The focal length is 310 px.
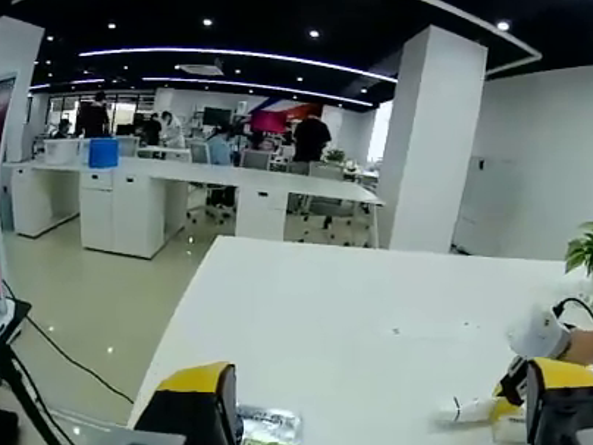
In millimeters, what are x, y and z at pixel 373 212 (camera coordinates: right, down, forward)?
(678, -91, 2682)

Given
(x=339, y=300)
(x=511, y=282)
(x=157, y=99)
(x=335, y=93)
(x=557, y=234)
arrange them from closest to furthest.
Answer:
(x=339, y=300) < (x=511, y=282) < (x=557, y=234) < (x=335, y=93) < (x=157, y=99)

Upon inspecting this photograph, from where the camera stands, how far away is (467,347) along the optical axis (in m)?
0.557

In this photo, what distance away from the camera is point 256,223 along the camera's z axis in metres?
2.494

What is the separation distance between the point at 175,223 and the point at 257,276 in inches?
105.34

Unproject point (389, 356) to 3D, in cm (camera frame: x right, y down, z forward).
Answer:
(16.8, 25.9, 53.9)

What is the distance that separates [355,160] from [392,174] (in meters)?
2.311

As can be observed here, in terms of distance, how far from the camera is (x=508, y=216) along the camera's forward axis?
2.758 meters

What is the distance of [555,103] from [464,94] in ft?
3.313

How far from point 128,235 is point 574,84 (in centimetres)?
435.9

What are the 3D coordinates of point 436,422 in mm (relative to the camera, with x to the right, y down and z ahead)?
(192, 307, 364)

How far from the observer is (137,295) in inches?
76.89

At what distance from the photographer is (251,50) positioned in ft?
14.591

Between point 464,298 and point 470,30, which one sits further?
point 470,30

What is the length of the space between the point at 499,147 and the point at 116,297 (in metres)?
4.023

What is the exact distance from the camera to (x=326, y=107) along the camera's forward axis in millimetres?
5054

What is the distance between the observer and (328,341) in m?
0.580

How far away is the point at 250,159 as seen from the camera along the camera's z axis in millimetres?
4107

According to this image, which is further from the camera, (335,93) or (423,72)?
(335,93)

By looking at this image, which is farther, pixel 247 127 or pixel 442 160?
pixel 247 127

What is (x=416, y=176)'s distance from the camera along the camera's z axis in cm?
267.8

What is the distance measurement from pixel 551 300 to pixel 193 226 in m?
3.517

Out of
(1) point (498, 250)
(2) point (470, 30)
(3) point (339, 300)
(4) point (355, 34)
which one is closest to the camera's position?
(3) point (339, 300)
